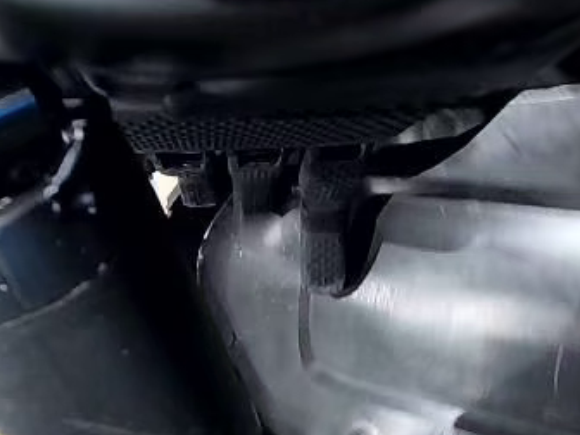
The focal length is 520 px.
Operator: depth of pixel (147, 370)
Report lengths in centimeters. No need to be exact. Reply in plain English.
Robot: In this image, the depth of pixel (147, 370) is roughly 6 centimeters.
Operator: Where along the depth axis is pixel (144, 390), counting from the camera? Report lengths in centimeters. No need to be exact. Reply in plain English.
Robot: Pixel (144, 390) lies at roughly 6 centimeters from the camera.
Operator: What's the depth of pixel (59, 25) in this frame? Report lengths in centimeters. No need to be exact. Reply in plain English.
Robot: The depth of pixel (59, 25) is 5 centimeters.
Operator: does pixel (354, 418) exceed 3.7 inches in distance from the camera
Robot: yes
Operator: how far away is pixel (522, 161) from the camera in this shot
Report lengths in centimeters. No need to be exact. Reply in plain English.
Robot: Seen from the camera, pixel (522, 161) lies at a depth of 15 centimeters.
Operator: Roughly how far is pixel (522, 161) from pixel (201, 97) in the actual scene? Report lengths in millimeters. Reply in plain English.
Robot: A straight line from pixel (522, 161) to pixel (201, 97) would be 108 millimeters long.
